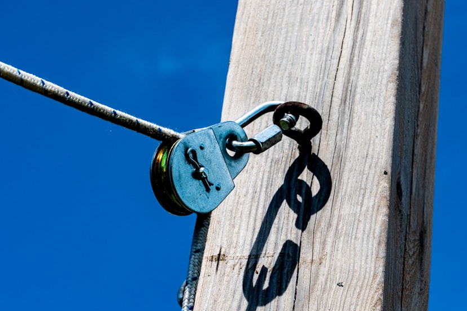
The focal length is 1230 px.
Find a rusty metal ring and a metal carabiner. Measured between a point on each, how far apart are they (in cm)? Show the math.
Rusty metal ring: at (298, 113), depth ≈ 85.4 cm
Metal carabiner: at (278, 127), depth ≈ 84.8 cm
Gap in the image plane ≈ 1.7 cm
Depth gap = 85.4 - 84.8 = 0.6 cm
Straight-line distance = √(gap in the image plane² + depth gap²) = √(1.7² + 0.6²) = 1.8 cm
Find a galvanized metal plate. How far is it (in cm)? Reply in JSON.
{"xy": [192, 176], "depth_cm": 81.2}
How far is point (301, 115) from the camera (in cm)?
87.1
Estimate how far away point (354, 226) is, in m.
0.820
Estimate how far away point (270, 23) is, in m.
0.934
